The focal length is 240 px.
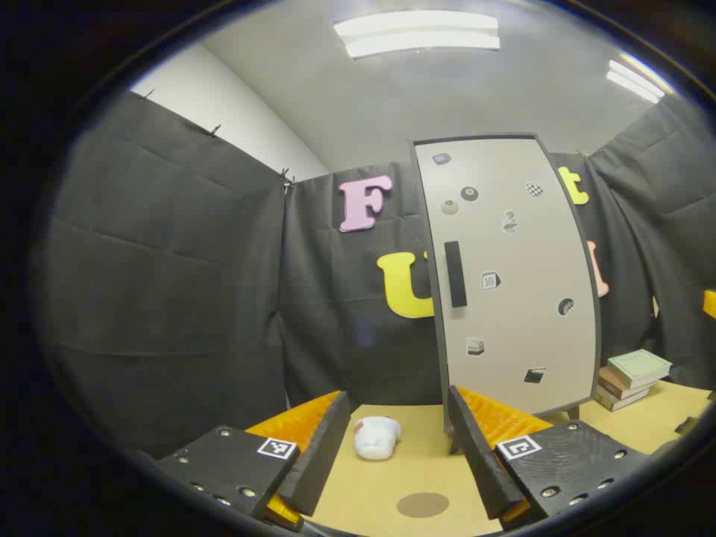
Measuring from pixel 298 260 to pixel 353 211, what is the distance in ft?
1.335

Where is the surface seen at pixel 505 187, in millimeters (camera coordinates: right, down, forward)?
(332, -219, 447)

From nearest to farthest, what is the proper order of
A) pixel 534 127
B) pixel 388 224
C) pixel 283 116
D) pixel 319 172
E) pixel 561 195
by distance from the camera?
pixel 561 195, pixel 388 224, pixel 534 127, pixel 283 116, pixel 319 172

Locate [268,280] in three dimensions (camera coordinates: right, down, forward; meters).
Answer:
(-0.453, 0.063, 1.148)

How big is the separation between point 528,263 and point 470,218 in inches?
6.65

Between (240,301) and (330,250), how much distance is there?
20.28 inches

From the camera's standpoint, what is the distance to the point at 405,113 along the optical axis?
2052 mm

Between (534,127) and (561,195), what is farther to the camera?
(534,127)

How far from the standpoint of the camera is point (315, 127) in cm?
236.9

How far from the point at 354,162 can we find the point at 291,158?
1021 millimetres

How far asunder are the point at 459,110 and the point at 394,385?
2772mm

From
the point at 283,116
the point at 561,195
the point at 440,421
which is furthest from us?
the point at 283,116

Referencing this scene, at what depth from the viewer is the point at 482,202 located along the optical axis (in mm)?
464

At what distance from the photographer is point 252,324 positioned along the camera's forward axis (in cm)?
96.9

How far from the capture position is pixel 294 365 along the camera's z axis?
1069mm

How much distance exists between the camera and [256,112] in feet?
5.795

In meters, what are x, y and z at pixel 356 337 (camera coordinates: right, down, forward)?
(-0.015, 0.346, 1.020)

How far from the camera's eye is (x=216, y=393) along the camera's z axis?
67.1 centimetres

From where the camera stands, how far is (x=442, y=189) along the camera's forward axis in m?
0.515

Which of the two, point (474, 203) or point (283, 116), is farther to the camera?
point (283, 116)

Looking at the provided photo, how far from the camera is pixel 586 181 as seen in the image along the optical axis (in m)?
0.737

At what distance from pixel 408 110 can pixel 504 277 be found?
2.521m

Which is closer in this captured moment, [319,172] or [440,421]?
[440,421]
